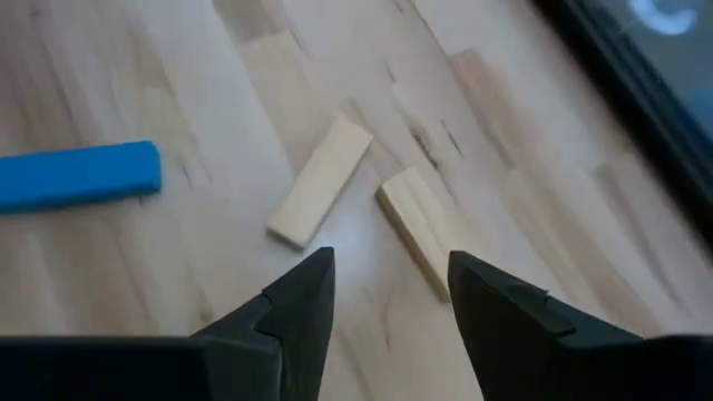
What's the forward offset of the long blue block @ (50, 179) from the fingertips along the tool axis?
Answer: 7 cm
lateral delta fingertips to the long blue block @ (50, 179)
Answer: Left by 16 cm
